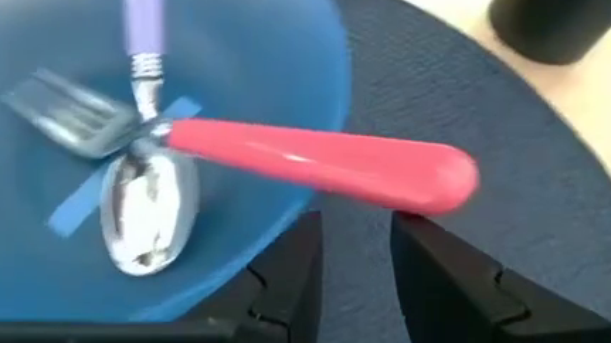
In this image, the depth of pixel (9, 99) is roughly 18 cm.
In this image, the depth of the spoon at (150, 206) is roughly 16 cm.
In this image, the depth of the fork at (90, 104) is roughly 19 cm.
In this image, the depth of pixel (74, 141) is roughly 18 cm.
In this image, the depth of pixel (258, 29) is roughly 17 cm.
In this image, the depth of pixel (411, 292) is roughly 9 cm.
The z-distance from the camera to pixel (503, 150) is 21 cm.
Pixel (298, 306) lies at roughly 6 cm from the camera.
